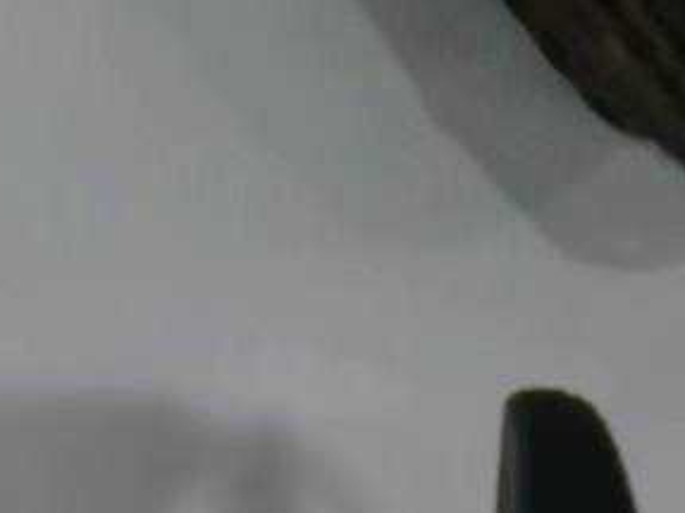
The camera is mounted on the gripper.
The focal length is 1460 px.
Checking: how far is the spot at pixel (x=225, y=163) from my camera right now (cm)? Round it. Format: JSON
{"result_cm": 41}
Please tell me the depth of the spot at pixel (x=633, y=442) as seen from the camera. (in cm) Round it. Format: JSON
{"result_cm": 42}
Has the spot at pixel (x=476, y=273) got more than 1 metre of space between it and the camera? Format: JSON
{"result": false}
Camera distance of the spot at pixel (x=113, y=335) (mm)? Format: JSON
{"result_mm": 396}
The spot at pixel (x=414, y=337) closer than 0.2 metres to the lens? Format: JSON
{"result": false}
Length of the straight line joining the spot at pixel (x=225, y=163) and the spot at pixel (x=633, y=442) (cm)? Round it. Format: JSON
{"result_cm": 14}
